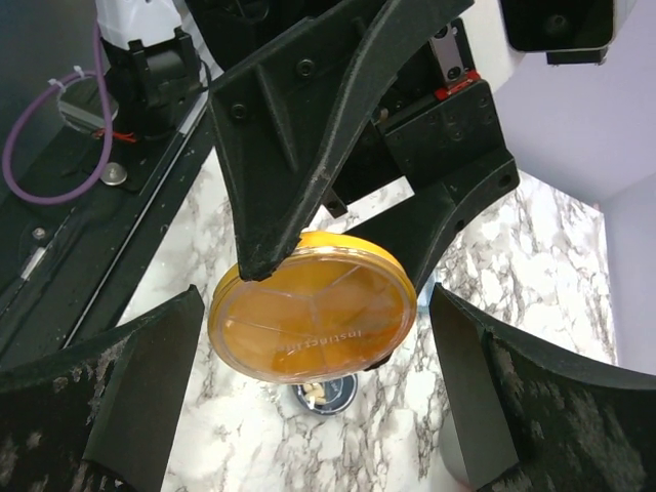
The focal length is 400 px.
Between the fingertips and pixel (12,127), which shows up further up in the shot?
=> pixel (12,127)
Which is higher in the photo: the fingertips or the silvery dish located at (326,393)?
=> the fingertips
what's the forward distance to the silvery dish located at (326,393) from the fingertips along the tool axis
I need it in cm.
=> 8.6
